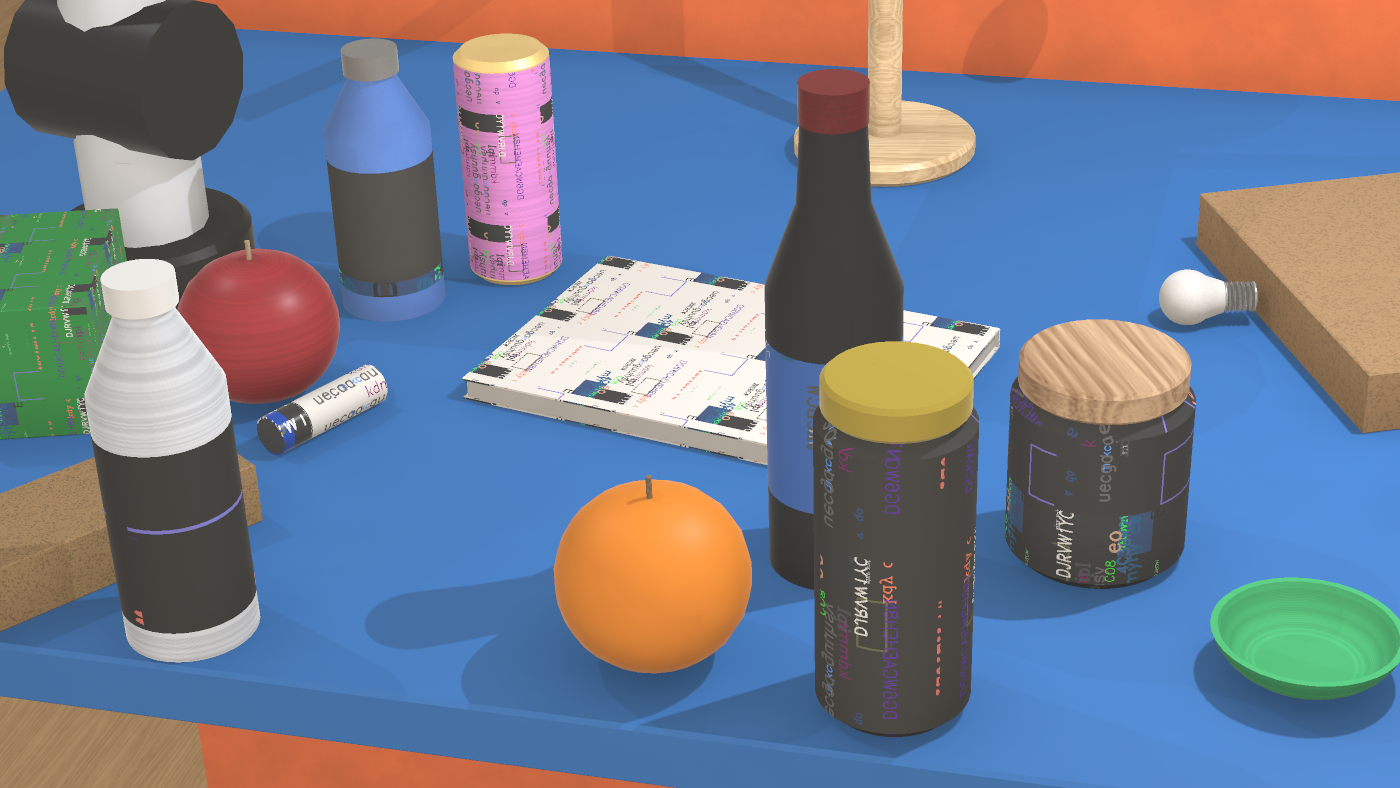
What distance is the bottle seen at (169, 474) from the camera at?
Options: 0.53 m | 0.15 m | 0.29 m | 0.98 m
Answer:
0.98 m
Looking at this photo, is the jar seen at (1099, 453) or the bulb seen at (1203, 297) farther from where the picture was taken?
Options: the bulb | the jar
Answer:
the bulb
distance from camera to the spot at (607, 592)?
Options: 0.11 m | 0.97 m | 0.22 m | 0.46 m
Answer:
0.97 m
